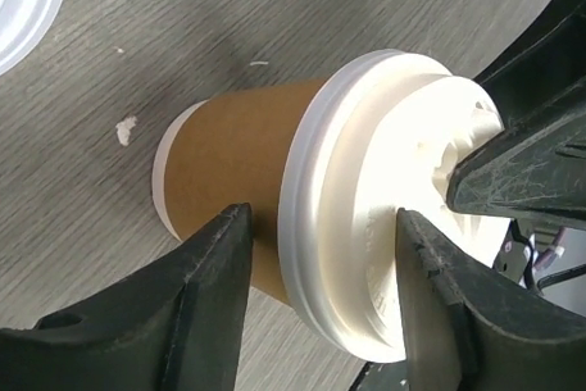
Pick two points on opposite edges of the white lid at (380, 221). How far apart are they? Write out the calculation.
Actual size: about 7.9 cm
Edges: (320, 334), (458, 77)
Apparent size = sqrt((458 - 320)^2 + (334 - 77)^2) = 292 px
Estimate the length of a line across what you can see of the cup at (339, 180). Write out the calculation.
Actual size: about 8.1 cm
Edges: (264, 291), (424, 56)
Apparent size = sqrt((424 - 264)^2 + (291 - 56)^2) = 284 px
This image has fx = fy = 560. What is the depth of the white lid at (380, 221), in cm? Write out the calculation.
Depth = focal length * actual size / apparent size = 560 * 7.9 / 292 = 15.2 cm
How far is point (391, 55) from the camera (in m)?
0.154
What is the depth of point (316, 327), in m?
0.142
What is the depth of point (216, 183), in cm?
16.7
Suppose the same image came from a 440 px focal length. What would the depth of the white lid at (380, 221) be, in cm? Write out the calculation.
Depth = focal length * actual size / apparent size = 440 * 7.9 / 292 = 11.9 cm
